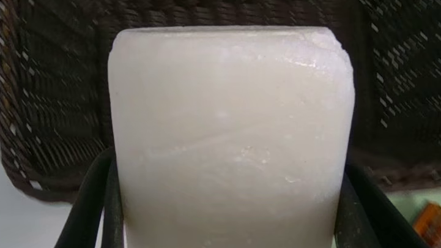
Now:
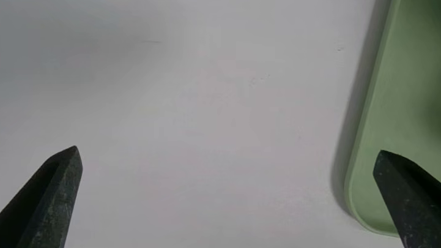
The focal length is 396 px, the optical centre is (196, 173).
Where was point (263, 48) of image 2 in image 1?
out of view
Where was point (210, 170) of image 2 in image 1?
out of view
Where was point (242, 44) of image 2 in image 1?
out of view
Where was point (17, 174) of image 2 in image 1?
out of view
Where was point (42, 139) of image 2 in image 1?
out of view
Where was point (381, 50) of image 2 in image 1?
out of view
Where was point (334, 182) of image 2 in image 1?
out of view
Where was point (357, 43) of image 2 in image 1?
out of view
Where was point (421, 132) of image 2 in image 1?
out of view
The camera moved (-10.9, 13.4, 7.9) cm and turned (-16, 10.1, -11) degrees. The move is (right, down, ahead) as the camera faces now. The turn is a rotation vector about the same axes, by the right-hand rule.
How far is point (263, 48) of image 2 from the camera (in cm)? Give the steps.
In image 1: out of view, so can't triangulate
Depth by eye ≈ 26.1 cm
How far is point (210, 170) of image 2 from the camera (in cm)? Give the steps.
In image 1: out of view, so can't triangulate
Depth by eye ≈ 27.0 cm
